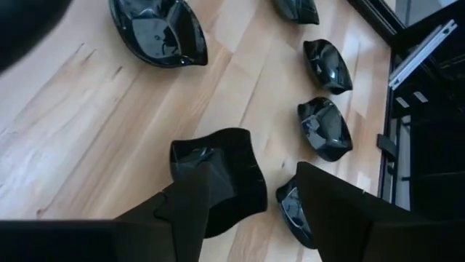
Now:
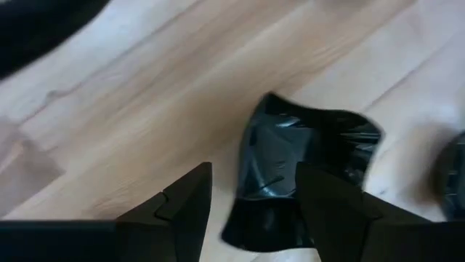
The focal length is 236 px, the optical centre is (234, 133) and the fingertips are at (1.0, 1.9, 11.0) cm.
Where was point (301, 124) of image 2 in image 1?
[210, 148]
